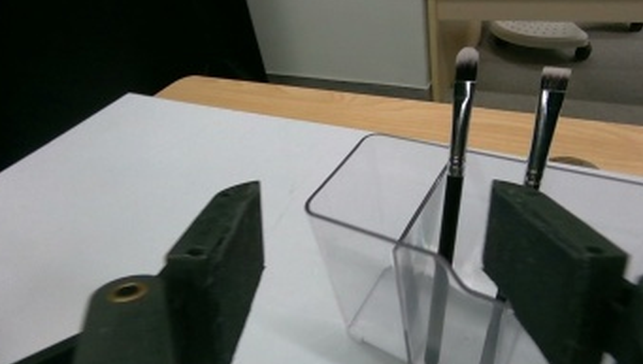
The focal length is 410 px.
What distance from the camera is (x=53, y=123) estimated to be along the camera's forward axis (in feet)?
4.176

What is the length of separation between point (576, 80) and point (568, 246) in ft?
5.547

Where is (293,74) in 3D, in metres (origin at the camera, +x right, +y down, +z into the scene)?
(-0.120, -0.467, 1.792)

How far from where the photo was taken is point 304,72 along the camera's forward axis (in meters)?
1.754

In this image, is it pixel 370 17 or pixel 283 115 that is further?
pixel 370 17

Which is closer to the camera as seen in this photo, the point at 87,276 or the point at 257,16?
the point at 87,276

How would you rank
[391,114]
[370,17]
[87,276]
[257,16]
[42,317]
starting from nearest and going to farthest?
[42,317]
[87,276]
[391,114]
[370,17]
[257,16]

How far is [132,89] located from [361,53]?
32.61 inches

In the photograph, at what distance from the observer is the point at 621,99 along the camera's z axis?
131.2 cm

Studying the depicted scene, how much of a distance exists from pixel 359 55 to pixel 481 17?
1.519 ft

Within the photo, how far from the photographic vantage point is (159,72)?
1.515 metres

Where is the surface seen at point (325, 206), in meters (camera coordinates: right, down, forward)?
(0.002, 0.011, 0.180)

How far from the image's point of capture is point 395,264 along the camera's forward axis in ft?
0.515

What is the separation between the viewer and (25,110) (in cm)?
120.2

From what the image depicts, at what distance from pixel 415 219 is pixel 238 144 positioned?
11.36 inches

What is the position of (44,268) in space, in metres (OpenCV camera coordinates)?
(-0.219, 0.069, 0.333)

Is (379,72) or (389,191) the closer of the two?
(389,191)

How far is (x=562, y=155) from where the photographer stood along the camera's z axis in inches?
13.23

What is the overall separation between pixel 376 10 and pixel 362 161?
135.6 cm

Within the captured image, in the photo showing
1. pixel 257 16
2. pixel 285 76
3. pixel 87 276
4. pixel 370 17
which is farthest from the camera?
pixel 285 76

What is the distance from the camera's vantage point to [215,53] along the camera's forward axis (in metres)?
1.544

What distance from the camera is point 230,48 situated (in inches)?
61.14

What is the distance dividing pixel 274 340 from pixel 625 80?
5.441 ft
